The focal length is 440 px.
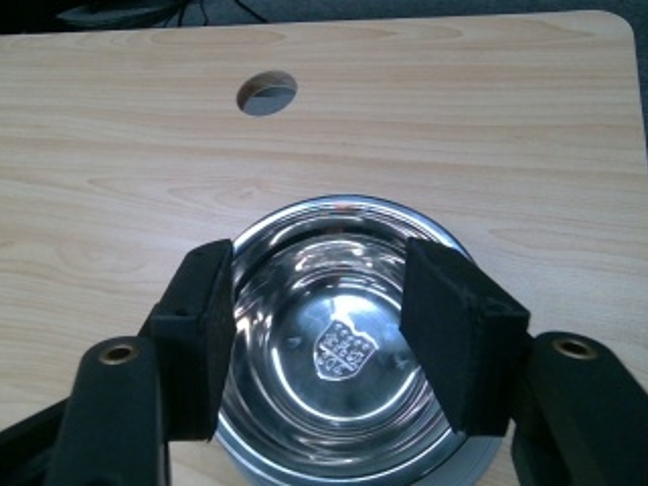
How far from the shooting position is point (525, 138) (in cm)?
28.9

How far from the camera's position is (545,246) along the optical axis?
25.3cm

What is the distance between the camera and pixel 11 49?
0.440 metres

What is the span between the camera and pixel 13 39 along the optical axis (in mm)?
448

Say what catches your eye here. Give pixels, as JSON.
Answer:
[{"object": "bowl", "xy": [331, 343]}]

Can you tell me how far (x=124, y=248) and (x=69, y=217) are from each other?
6.2 centimetres

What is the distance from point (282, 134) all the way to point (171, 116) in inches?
4.01

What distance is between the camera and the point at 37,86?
402 millimetres

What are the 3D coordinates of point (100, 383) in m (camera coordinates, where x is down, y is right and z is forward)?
(0.020, -0.031, 0.059)

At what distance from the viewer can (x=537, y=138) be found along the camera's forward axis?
0.287 m

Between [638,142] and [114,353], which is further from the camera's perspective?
[638,142]

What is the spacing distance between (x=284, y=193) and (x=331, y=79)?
10.7cm

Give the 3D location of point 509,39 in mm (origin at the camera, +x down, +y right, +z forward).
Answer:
(-147, 133, 330)

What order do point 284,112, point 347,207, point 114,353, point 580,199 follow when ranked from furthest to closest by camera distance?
1. point 284,112
2. point 580,199
3. point 347,207
4. point 114,353

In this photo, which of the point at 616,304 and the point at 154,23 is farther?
the point at 154,23

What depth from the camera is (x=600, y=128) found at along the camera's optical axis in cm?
28.4

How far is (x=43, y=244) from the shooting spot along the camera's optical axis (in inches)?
12.14

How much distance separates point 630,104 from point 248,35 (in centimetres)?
29.0
